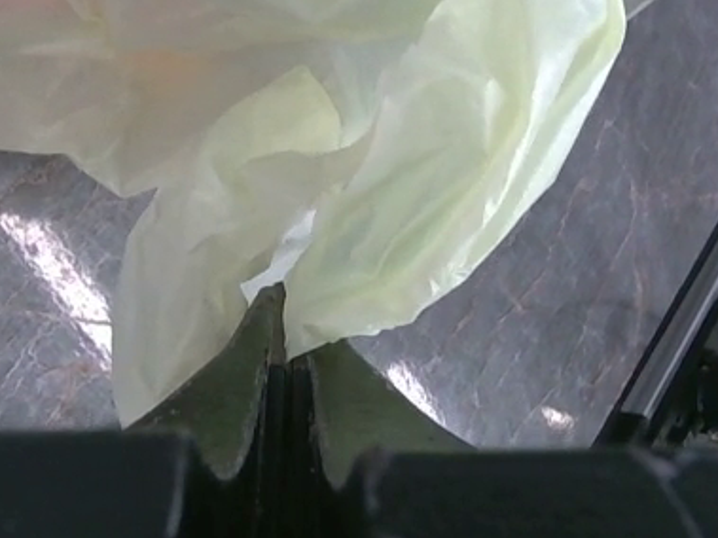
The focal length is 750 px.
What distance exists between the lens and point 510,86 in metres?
0.111

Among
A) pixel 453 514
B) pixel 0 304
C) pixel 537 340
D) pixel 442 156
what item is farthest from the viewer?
pixel 537 340

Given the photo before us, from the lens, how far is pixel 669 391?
0.620 m

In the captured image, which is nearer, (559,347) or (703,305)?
(559,347)

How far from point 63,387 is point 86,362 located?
1.3cm

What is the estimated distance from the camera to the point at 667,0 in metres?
0.609

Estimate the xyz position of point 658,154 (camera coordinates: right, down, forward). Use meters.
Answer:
(0.239, -0.093, 0.608)

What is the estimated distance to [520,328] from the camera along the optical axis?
0.490m

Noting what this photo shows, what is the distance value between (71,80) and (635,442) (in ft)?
1.661

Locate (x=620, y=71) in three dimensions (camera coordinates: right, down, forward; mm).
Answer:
(195, -149, 561)

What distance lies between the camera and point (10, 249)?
0.880 ft

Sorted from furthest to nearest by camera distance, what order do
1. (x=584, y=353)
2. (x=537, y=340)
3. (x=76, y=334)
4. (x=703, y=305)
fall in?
(x=703, y=305)
(x=584, y=353)
(x=537, y=340)
(x=76, y=334)

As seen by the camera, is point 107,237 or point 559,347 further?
point 559,347

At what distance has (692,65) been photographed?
64.2cm

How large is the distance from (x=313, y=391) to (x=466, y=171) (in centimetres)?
3.9

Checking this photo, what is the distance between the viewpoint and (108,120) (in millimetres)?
235

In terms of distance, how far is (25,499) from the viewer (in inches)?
1.30

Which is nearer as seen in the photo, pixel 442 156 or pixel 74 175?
pixel 442 156

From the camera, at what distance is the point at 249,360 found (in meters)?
0.105

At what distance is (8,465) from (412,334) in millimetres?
390

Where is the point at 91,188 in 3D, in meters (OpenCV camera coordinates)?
(-0.107, -0.032, 0.288)

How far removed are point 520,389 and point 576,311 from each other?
80 millimetres

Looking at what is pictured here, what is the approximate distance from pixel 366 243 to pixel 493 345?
0.374 metres
